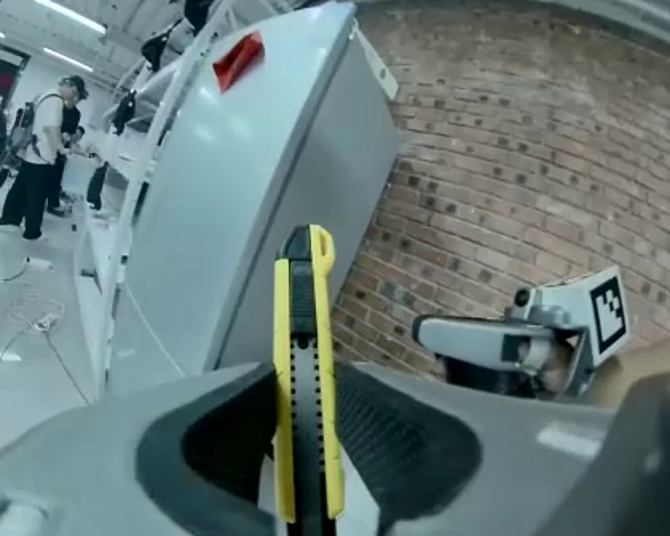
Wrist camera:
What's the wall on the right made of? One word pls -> Brick
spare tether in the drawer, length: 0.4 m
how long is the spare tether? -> 0.4 m
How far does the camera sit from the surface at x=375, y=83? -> 52.6 cm
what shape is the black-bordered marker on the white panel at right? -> Roughly square
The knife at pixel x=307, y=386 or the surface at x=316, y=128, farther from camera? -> The surface at x=316, y=128
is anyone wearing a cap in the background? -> Yes, someone on the left
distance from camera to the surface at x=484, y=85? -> 73.5 cm
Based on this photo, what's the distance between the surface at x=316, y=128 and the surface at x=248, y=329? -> 44.7 cm
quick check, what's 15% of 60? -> 15% of 60 is 9.
